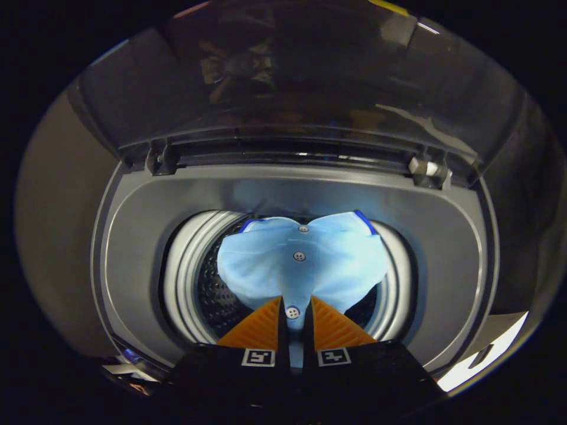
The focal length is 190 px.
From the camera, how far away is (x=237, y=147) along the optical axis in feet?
0.671

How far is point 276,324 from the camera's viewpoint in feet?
0.339

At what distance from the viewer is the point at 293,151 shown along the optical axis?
0.192 meters

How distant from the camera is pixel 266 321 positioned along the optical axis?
0.107 meters
